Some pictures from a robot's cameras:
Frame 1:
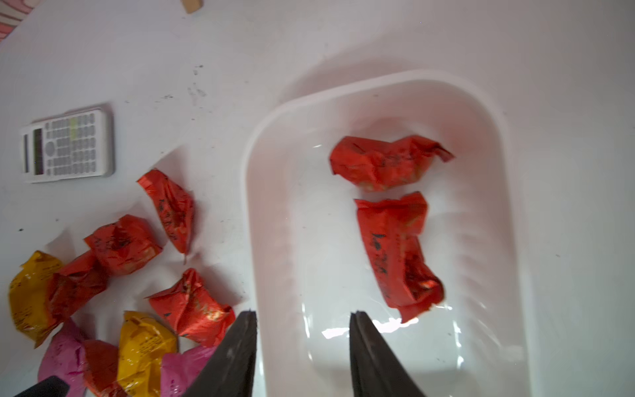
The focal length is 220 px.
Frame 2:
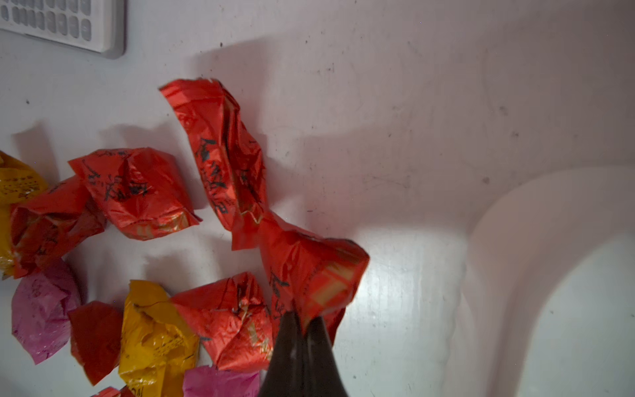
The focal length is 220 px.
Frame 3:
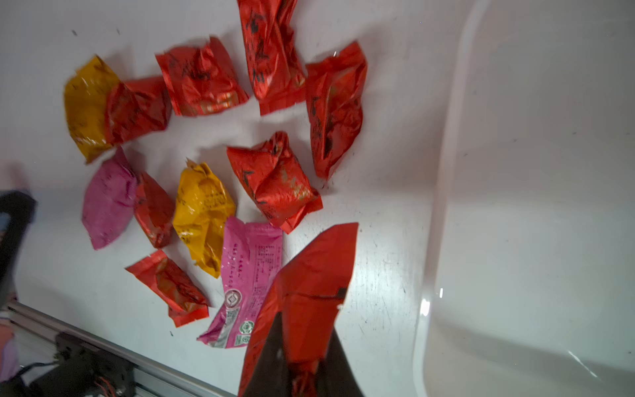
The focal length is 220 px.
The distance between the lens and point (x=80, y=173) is 0.33 metres.
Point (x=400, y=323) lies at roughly 0.19 metres from the camera.
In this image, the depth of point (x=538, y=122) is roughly 0.15 metres.
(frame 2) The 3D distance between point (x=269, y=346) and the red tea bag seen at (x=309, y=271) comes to 0.09 metres.
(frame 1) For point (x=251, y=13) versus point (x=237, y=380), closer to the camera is point (x=237, y=380).
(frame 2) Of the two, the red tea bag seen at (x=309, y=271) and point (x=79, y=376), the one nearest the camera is the red tea bag seen at (x=309, y=271).
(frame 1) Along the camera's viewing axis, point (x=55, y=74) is 0.33 metres out.
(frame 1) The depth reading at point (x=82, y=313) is 0.31 metres.
